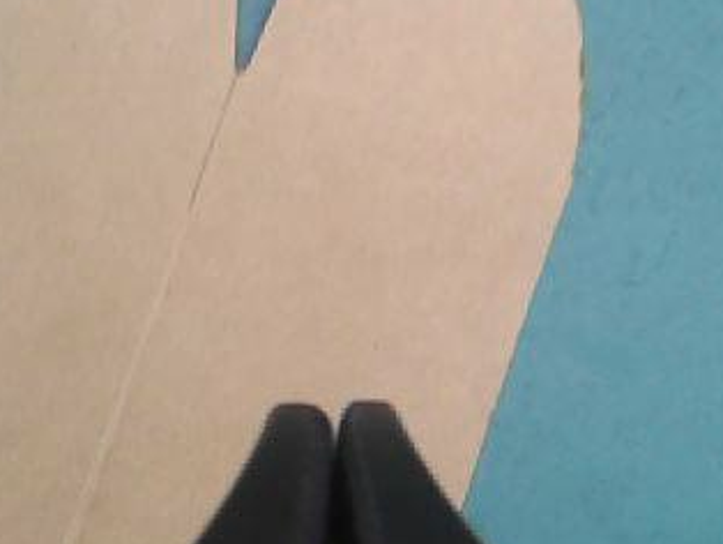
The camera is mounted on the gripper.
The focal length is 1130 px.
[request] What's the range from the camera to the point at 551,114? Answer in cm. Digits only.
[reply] 32.8
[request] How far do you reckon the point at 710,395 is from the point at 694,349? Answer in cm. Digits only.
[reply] 1.4
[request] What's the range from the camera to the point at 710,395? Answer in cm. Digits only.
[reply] 33.7
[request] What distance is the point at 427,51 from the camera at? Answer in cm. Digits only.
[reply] 32.3
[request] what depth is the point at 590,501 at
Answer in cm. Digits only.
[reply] 33.3
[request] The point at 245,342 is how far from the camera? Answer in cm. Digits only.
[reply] 31.7
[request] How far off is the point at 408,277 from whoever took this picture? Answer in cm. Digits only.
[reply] 32.3
